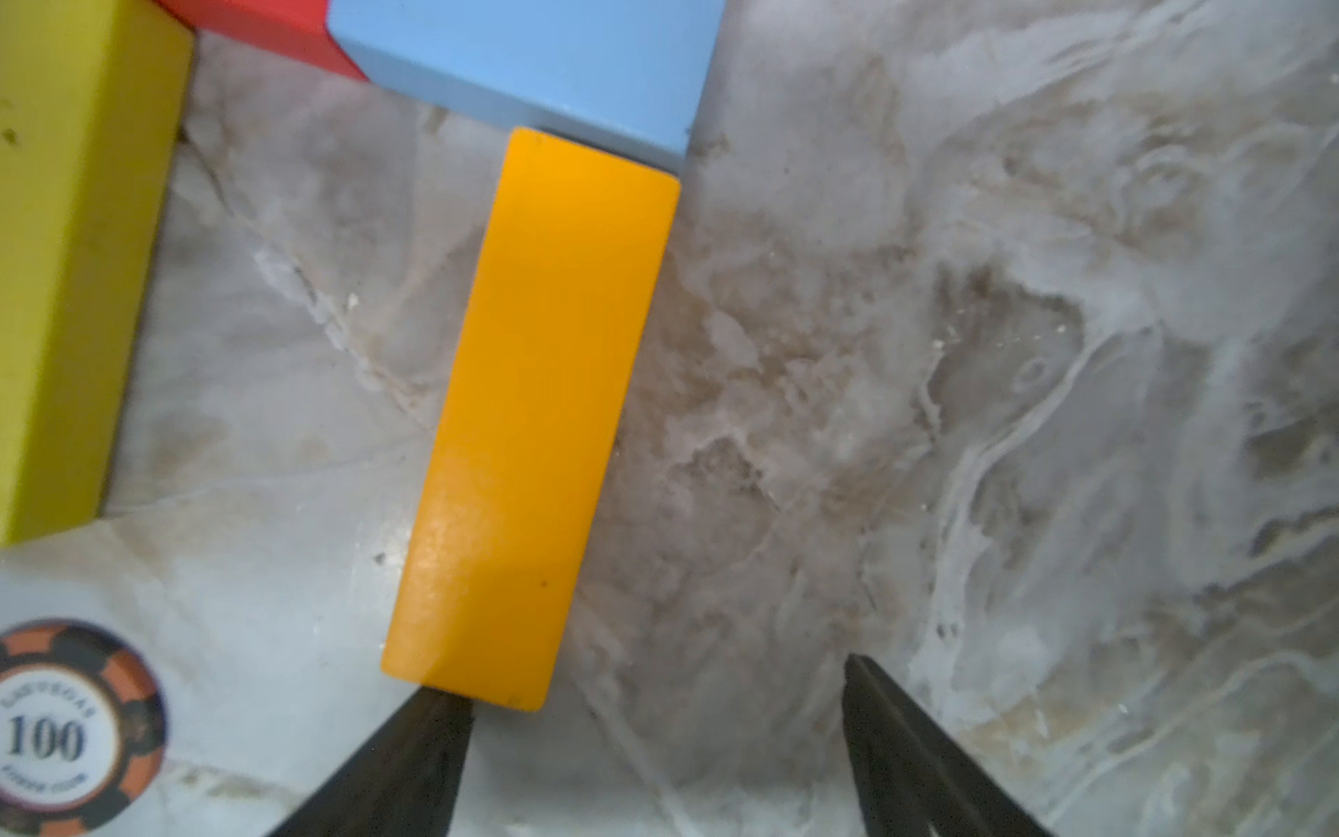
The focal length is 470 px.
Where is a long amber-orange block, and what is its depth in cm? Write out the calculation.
Pixel: (583, 210)
Endpoints: (457, 693), (598, 152)
Size in pixels = √((598 − 457)² + (693 − 152)²) = 559 px
Actual size ≈ 8.9 cm
Distance from the camera = focal length × actual size ÷ size in pixels = 470 × 8.9 ÷ 559 = 7.5 cm
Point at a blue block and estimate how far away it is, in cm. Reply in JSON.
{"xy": [588, 71], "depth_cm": 7.6}
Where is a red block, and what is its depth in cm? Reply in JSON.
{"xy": [309, 42], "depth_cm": 7.8}
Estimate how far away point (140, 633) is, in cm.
9.3
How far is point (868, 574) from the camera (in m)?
0.10
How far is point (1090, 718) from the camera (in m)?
0.10
